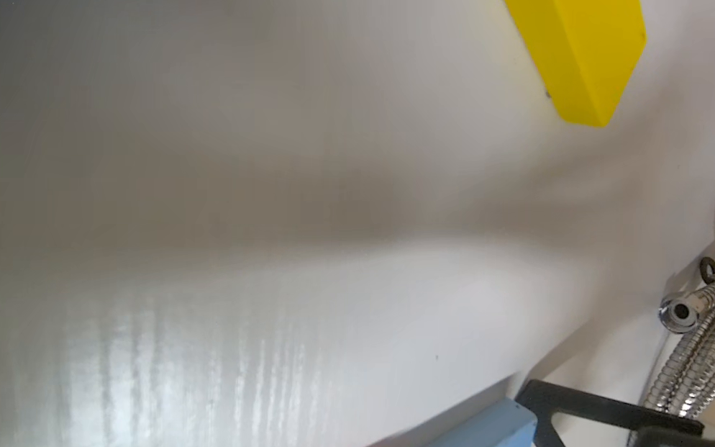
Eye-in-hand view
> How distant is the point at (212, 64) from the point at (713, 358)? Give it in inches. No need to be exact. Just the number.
14
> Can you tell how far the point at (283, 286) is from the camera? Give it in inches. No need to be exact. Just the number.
4
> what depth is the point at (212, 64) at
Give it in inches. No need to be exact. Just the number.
3
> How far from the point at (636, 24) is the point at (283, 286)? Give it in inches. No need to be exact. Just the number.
5
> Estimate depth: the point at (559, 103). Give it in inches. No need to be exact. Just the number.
6
